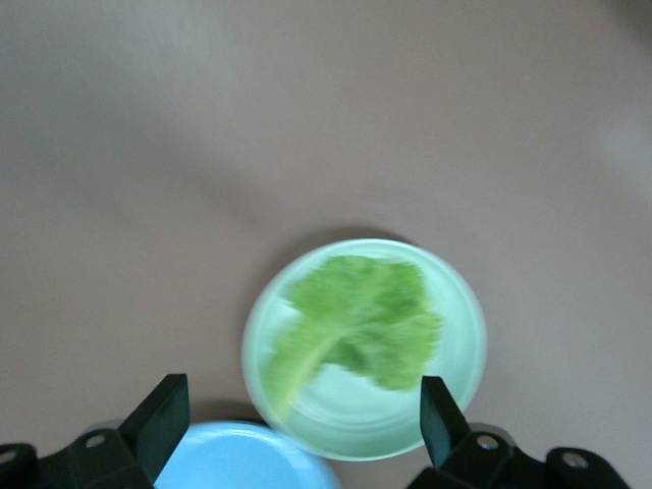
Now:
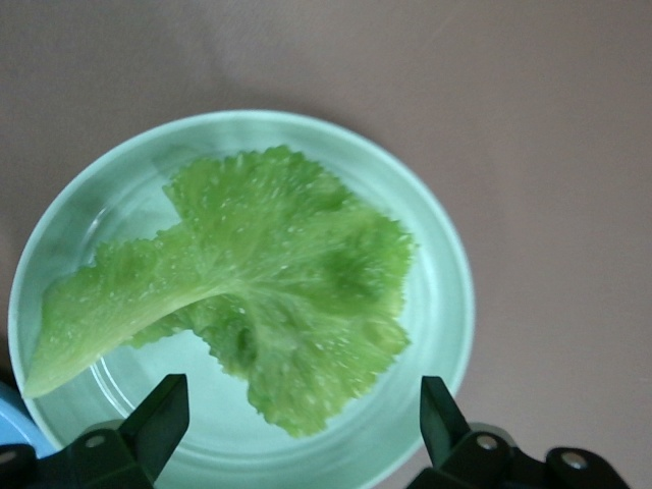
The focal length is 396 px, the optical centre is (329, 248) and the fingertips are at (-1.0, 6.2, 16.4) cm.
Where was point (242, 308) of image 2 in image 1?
[349, 341]
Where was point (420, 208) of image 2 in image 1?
[410, 252]
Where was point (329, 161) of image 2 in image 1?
[358, 251]
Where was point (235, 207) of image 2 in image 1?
[323, 295]
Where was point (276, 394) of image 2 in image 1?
[387, 375]
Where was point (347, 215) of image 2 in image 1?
[378, 272]
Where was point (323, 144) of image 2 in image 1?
[350, 247]
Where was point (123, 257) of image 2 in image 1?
[287, 343]
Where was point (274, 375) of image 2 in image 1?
[381, 366]
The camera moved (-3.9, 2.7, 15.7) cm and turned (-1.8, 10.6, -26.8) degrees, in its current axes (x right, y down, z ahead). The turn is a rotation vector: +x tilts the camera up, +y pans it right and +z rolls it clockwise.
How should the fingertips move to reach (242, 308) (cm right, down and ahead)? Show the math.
Match in image 1: (349, 341)
Lens distortion: small
Corrected for the turn = (349, 341) rotated by (1.8, -10.6, 26.8) degrees = (236, 312)
Disparity in x = 236 - 242 = -6 px, too small to triangulate
Depth: about 17.8 cm
Right of the camera = (x - centre x) * depth / focal length = (242 - 329) * 17.8 / 396 = -3.9 cm
Down from the camera = (y - centre y) * depth / focal length = (308 - 248) * 17.8 / 396 = 2.7 cm
Offset = (right, down, depth) - fingertips = (-3.9, 2.7, 17.8) - (-1.0, 6.2, 16.4) = (-2.9, -3.5, 1.4) cm
If I closed now, would that point be between the fingertips? no
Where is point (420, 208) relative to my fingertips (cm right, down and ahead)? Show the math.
Match in image 1: (410, 252)
Lens distortion: small
Corrected for the turn = (410, 252) rotated by (1.8, -10.6, 26.8) degrees = (331, 259)
Disparity in x = 331 - 420 = -89 px
Pixels from centre = 331 - 329 = 2 px
Depth = (focal length * move right - pixels from centre * move ahead) / disparity = (396 * (-3.9) - 2 * 15.7) / (-89) = (-1544.4 - 31.4) / (-89) = -1575.8 / (-89) = 17.7 cm
Right of the camera = (x - centre x) * depth / focal length = (420 - 329) * 17.7 / 396 = 4.1 cm
Down from the camera = (y - centre y) * depth / focal length = (208 - 248) * 17.7 / 396 = -1.8 cm
Offset = (right, down, depth) - fingertips = (4.1, -1.8, 17.7) - (-1.0, 6.2, 16.4) = (5.1, -8.0, 1.3) cm
If I closed now, would that point be between the fingertips? no
